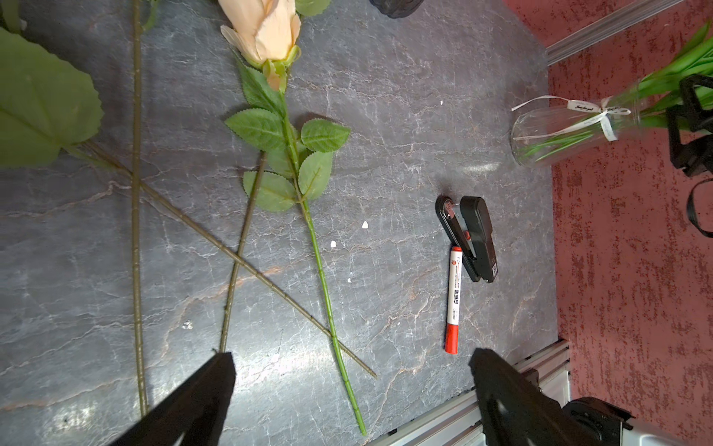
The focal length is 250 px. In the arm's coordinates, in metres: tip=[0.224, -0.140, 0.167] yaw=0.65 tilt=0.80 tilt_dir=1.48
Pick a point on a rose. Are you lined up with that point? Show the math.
Rose: pixel (266, 20)
Where the gripper would land if lowered vertically: (252, 295)
Offset right in the image ≈ -0.011 m, ignoring height (the point only appears right of the landing spot because of the viewpoint)
Offset up in the image ≈ 0.198 m
Image right, in the arm's axes = (cos(yaw), sin(yaw)) = (cos(0.65), sin(0.65)) = (0.796, 0.605)
Image up, in the arm's axes = (-sin(yaw), cos(yaw)) = (-0.605, 0.796)
Move = offset right × image right + offset up × image up = -0.011 × (0.796, 0.605) + 0.198 × (-0.605, 0.796) = (-0.129, 0.151) m
Goal = tip + move = (0.224, -0.140) + (-0.129, 0.151) = (0.095, 0.011) m
Length of the move = √((-0.129)² + 0.151²) = 0.199 m
Lined up (within 0.02 m)? 0.199 ≥ 0.02, so no
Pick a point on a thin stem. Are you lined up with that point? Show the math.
Thin stem: pixel (263, 157)
Where the gripper would land if lowered vertically: (252, 295)
Offset right in the image ≈ 0.005 m
Offset up in the image ≈ 0.118 m
Image right, in the arm's axes = (cos(yaw), sin(yaw)) = (cos(0.65), sin(0.65)) = (0.796, 0.605)
Image up, in the arm's axes = (-sin(yaw), cos(yaw)) = (-0.605, 0.796)
Move = offset right × image right + offset up × image up = 0.005 × (0.796, 0.605) + 0.118 × (-0.605, 0.796) = (-0.067, 0.097) m
Goal = tip + move = (0.224, -0.140) + (-0.067, 0.097) = (0.157, -0.043) m
Length of the move = √((-0.067)² + 0.097²) = 0.118 m
Lined up (within 0.02 m)? 0.118 ≥ 0.02, so no
